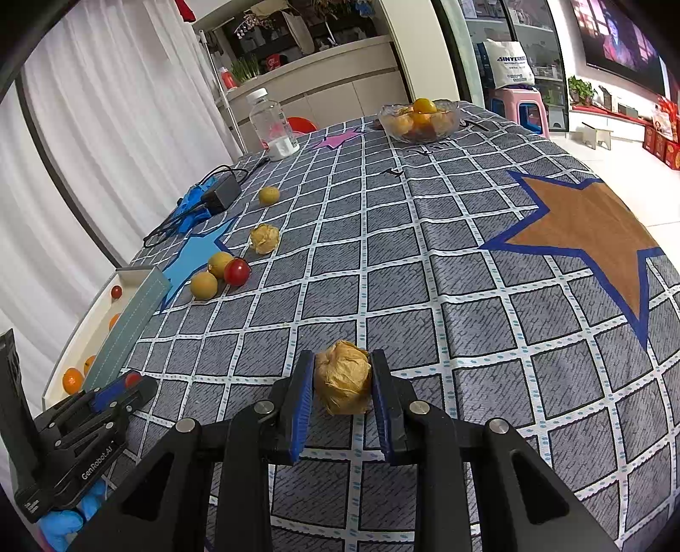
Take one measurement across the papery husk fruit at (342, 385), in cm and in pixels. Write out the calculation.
Real size: about 3.4 cm
Edges: (342, 339), (342, 415)
Size in the image = 415 - 339 = 76 px
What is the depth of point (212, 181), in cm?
51.8
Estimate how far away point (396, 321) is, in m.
0.143
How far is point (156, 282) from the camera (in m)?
0.252
